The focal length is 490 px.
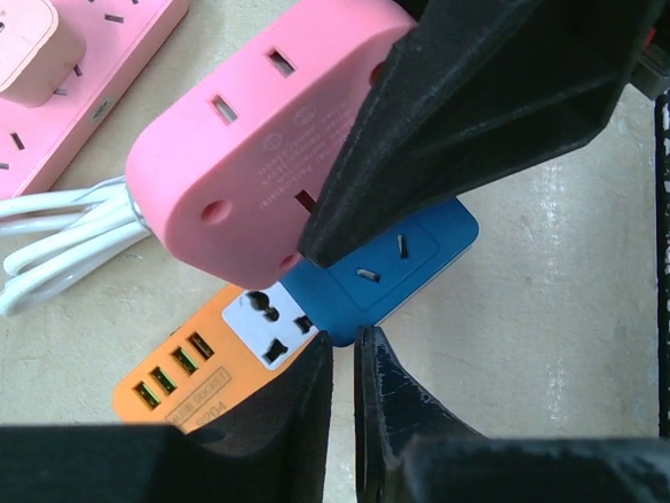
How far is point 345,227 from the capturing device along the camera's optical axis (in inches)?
4.42

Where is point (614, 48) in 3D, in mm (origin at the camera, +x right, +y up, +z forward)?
(55, 40, 91)

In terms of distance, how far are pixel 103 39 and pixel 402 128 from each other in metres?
0.198

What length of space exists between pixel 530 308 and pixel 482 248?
37 mm

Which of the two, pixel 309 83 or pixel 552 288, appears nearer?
pixel 309 83

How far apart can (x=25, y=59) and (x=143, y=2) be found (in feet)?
0.216

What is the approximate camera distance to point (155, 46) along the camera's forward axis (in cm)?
25.1

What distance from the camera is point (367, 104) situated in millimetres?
95

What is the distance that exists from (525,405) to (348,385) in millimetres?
85

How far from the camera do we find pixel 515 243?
234 mm

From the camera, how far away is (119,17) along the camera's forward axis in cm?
23.3

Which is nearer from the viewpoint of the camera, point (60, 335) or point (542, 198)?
point (542, 198)

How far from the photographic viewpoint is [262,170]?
9.3cm

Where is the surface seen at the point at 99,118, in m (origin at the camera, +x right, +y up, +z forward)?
(-0.115, 0.065, 0.252)

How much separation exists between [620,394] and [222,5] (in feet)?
0.916

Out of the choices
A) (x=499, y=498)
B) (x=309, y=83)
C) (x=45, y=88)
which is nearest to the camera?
(x=499, y=498)

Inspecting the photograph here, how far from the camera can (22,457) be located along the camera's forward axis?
0.034 m

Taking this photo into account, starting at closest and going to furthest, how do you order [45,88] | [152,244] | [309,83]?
[309,83]
[45,88]
[152,244]

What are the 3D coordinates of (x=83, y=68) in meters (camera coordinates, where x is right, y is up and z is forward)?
(-0.113, 0.083, 0.232)

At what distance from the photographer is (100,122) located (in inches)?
10.09

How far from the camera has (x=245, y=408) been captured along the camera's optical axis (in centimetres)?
9.0

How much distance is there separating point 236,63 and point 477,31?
0.136 ft
